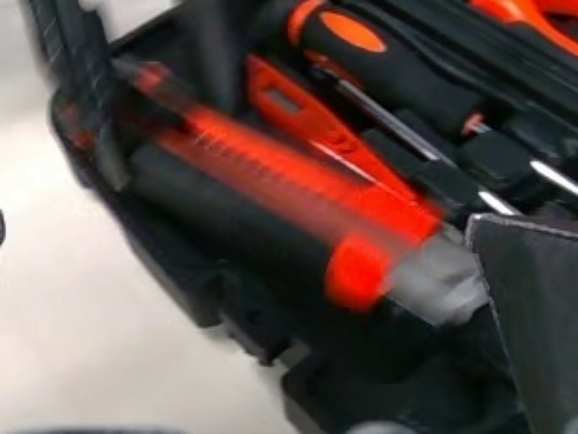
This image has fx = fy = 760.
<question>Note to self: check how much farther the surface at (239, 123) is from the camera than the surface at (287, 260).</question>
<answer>0.048 m</answer>
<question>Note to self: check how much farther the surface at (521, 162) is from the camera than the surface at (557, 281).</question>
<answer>0.171 m</answer>
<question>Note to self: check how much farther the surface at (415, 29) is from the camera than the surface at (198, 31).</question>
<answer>0.039 m</answer>
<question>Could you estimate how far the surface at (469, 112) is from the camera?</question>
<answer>0.269 m</answer>
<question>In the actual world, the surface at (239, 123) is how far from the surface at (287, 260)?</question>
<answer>0.067 m</answer>
